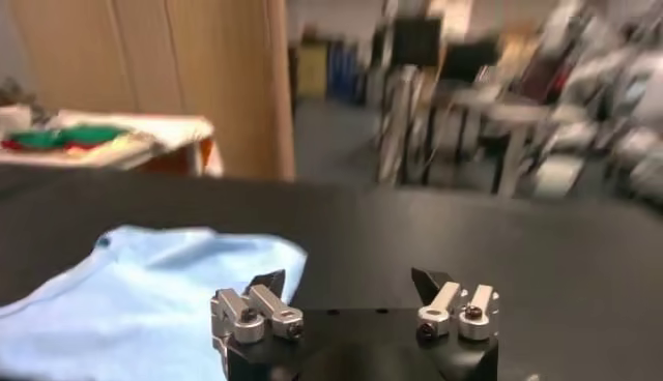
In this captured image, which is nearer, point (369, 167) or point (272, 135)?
point (272, 135)

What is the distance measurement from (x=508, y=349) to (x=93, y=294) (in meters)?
0.412

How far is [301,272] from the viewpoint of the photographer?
0.383 m

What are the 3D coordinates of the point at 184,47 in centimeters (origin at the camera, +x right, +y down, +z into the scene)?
(-76.6, -76.7, 174.4)

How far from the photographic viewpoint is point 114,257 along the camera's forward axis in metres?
0.402

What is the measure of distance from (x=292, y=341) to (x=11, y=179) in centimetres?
79.5

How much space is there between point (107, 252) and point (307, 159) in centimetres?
244.2

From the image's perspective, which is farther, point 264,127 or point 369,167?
point 369,167

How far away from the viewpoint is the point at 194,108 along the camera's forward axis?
183.1 cm

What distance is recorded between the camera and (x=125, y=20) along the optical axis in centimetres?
180.0

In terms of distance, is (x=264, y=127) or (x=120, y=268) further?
(x=264, y=127)

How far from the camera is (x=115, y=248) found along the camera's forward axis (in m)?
0.409

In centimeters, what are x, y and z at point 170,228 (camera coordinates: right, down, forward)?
(-22.9, 4.6, 47.6)

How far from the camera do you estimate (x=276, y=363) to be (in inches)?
5.14

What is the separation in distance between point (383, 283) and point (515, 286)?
136 millimetres

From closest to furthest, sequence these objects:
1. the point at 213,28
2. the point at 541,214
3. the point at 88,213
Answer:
the point at 541,214
the point at 88,213
the point at 213,28

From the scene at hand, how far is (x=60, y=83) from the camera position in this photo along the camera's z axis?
193.0cm

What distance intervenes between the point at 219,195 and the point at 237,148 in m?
1.585

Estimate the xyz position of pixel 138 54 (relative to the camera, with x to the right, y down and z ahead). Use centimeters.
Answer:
(-109.1, -79.1, 188.7)

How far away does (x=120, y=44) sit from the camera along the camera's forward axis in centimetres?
186.1

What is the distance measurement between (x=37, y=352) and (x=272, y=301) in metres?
0.282

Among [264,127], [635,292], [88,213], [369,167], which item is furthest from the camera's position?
[369,167]

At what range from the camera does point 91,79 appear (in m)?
1.943
